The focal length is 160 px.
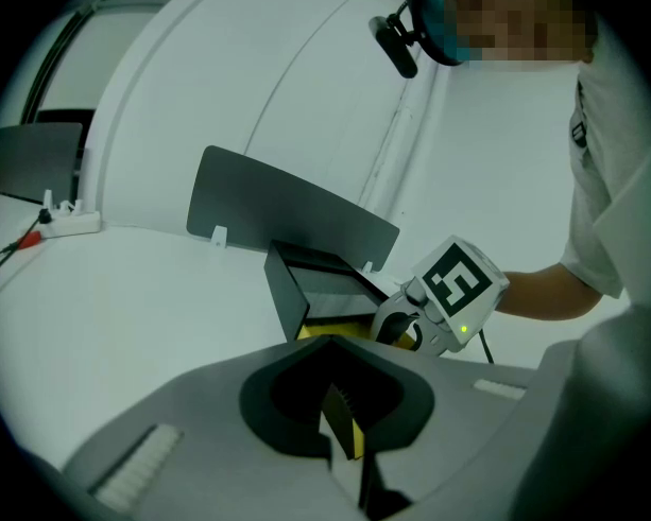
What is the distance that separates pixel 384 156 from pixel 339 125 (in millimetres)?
231

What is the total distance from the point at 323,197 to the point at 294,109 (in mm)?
344

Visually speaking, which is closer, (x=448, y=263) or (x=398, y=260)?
(x=448, y=263)

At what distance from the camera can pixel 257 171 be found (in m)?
0.368

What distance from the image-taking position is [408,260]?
0.893 m

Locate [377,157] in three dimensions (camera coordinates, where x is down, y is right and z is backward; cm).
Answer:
(-47.2, 23.7, -63.7)

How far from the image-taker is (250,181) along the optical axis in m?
0.372

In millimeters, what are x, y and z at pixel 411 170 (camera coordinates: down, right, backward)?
(-463, 440, -695)

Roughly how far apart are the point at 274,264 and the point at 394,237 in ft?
1.993

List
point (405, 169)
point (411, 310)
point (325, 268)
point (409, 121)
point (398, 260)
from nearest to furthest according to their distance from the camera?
point (411, 310)
point (325, 268)
point (409, 121)
point (405, 169)
point (398, 260)

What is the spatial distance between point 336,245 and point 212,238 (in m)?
0.403

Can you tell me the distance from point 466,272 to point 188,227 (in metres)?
0.545

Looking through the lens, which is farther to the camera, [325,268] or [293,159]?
[293,159]

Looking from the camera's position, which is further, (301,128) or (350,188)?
(350,188)

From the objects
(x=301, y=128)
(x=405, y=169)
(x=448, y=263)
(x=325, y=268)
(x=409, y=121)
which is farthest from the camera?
(x=405, y=169)

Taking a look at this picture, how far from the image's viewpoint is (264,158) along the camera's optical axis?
0.462 meters

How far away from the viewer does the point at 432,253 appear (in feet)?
0.490

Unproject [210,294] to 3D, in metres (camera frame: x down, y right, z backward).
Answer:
(0.057, -0.190, -0.233)

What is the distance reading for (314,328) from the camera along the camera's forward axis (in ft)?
0.838

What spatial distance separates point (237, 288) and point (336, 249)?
1.293 ft

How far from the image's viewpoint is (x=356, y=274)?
398 mm

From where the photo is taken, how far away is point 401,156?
2.263ft

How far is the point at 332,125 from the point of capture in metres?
0.504
